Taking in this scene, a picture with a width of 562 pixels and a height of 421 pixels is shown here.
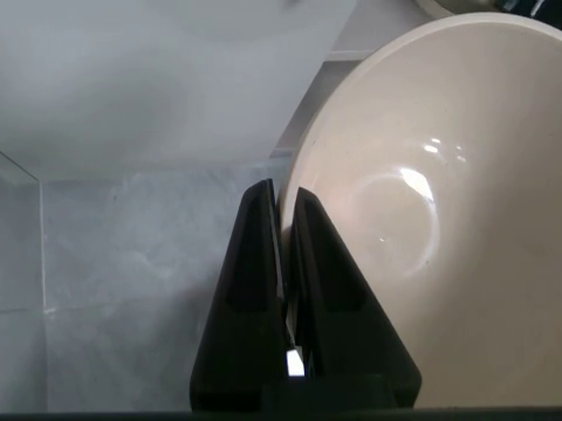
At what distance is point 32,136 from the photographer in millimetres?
445

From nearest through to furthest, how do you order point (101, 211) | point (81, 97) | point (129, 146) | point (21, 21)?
point (21, 21)
point (81, 97)
point (129, 146)
point (101, 211)

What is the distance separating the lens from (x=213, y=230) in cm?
75.6

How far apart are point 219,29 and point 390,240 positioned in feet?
0.83

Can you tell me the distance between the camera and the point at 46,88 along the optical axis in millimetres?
358

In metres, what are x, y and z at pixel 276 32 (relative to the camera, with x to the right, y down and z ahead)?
(-0.005, -0.162, 0.350)

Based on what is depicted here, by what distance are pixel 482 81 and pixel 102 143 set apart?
477 mm

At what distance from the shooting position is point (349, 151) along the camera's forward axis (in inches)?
5.97

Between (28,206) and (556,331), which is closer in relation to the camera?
(556,331)

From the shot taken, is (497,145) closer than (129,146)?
Yes

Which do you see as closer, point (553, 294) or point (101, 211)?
point (553, 294)

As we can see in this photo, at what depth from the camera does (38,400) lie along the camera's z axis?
0.59 meters

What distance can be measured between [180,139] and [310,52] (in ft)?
0.78

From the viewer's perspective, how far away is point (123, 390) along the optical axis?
66.2cm

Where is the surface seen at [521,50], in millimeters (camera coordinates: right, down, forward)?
(80, -54, 135)

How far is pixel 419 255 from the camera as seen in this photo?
0.18 metres

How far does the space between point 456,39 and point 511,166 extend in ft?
0.23

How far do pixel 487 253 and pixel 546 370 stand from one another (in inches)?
1.96

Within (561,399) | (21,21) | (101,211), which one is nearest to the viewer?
(561,399)

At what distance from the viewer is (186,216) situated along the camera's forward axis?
0.75 metres

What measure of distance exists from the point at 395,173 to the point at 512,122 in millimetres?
48

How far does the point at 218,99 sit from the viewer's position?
450 millimetres

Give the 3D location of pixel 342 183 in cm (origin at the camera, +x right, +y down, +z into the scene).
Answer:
(2.4, -1.1, 15.7)
